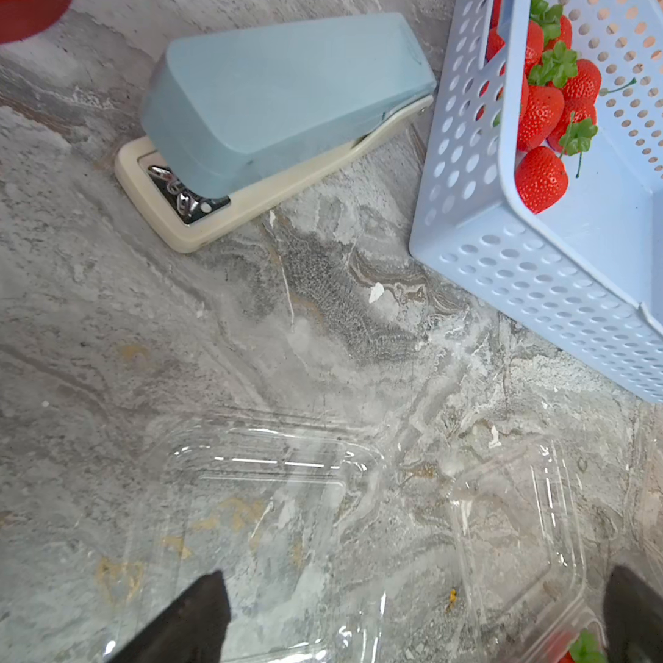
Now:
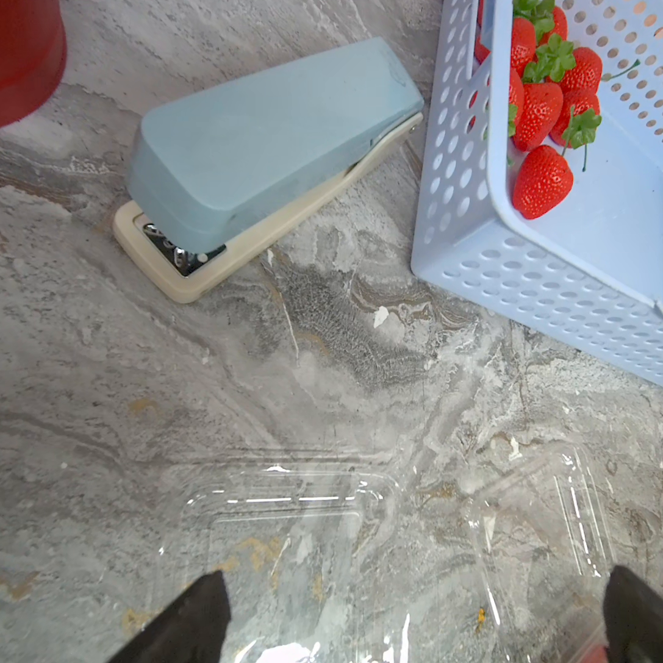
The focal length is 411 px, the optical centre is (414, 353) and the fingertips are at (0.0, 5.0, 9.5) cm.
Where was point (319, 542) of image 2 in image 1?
[302, 509]
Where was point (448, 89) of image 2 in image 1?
[458, 78]
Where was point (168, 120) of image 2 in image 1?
[192, 53]
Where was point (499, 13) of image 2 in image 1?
[517, 6]
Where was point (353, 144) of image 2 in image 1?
[367, 113]
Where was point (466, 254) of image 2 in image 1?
[467, 237]
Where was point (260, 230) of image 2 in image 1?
[264, 189]
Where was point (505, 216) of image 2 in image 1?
[511, 201]
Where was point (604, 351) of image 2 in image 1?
[584, 351]
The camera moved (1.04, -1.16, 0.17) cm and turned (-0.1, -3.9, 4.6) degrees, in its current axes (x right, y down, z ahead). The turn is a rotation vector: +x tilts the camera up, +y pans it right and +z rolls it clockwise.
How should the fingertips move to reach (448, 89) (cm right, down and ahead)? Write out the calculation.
Same point in image 1: (458, 78)
Lens distortion: small
Without the rotation = (458, 78) rotated by (0.1, 3.9, -4.6) degrees = (464, 71)
Disparity in y = 71 − 89 = -18 px
Pixels from centre = 71 − 353 = -282 px
Depth = (focal length × move down − pixels from centre × move ahead) ÷ disparity = (411 × (-1.16) − (-282) × 0.17) ÷ (-18) = (-476.76 − (-47.94)) ÷ (-18) = -428.82 ÷ (-18) = 23.8 cm
Right of the camera ≈ 2.0 cm
Down from the camera ≈ -14.4 cm
Offset = (right, down, depth) − fingertips = (2.0, -14.4, 23.8) − (0.0, 5.0, 9.5) = (2.0, -19.4, 14.3) cm
Between the fingers? no
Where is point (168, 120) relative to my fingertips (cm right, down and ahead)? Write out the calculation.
Same point in image 1: (192, 53)
Lens distortion: small, but non-square pixels can throw off triangulation
Estimated depth ≈ 11.8 cm
Right of the camera ≈ -7.1 cm
Down from the camera ≈ -6.3 cm
Offset = (right, down, depth) − fingertips = (-7.1, -6.3, 11.8) − (0.0, 5.0, 9.5) = (-7.1, -11.3, 2.3) cm
Between the fingers? no
